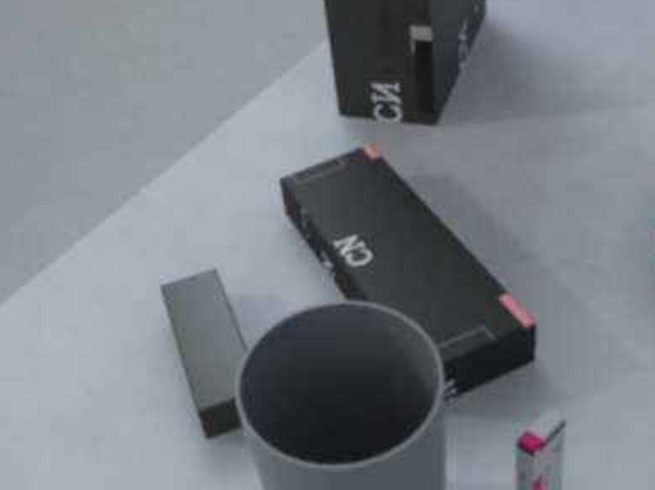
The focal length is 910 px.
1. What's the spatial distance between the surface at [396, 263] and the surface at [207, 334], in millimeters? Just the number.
86
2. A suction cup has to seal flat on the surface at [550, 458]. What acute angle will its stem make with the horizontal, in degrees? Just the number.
0
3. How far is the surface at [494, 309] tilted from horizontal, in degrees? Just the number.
0
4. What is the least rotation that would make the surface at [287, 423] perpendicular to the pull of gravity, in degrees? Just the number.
88
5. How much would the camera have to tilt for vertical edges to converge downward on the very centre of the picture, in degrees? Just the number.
47
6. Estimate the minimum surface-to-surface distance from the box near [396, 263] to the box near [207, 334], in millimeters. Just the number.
48
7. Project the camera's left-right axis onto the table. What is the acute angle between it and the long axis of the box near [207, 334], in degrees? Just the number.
70
